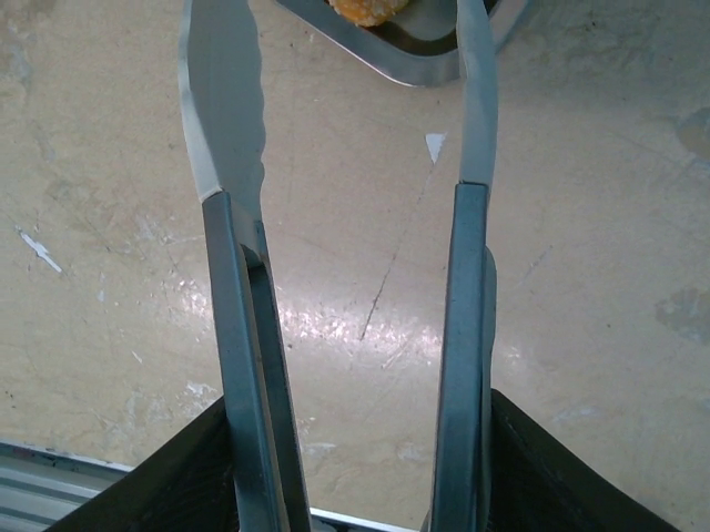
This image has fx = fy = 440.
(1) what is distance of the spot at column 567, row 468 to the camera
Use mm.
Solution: 61 mm
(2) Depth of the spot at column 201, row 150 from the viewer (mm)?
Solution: 91 mm
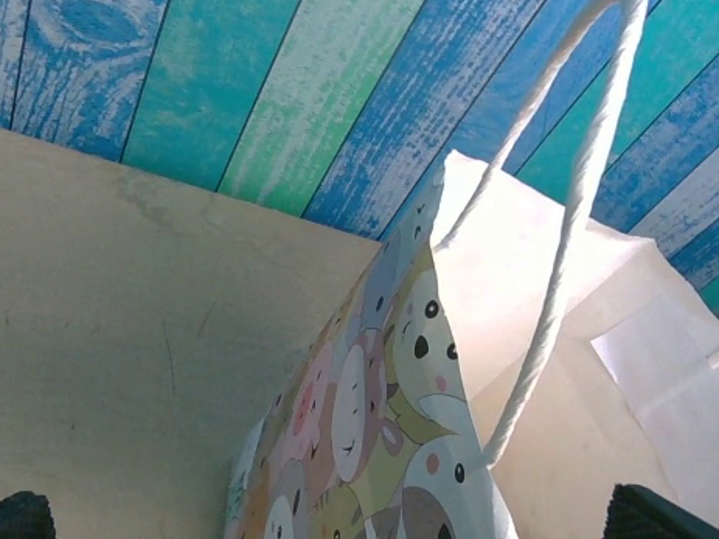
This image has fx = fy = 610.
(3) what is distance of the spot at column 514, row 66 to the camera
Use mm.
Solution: 575 mm
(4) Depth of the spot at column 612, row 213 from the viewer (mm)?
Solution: 728 mm
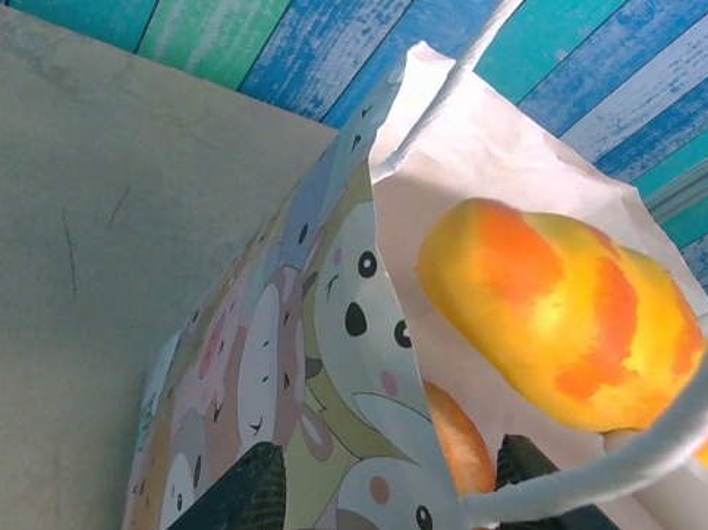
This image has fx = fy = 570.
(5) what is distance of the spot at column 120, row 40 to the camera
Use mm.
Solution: 493 mm
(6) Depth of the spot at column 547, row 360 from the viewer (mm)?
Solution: 146 mm
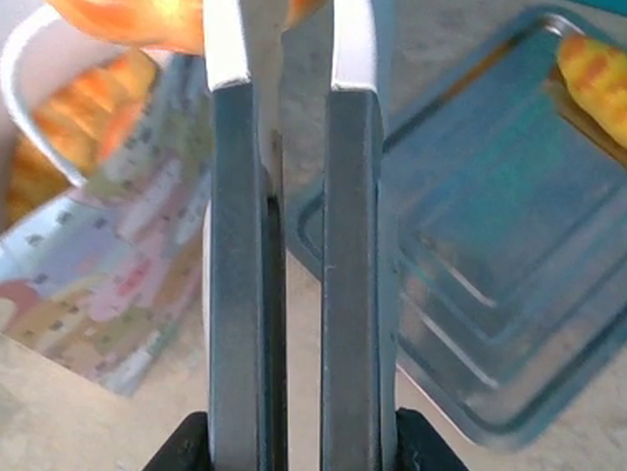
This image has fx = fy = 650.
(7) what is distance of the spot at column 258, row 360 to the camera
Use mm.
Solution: 84 mm
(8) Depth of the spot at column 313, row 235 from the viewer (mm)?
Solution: 542 mm
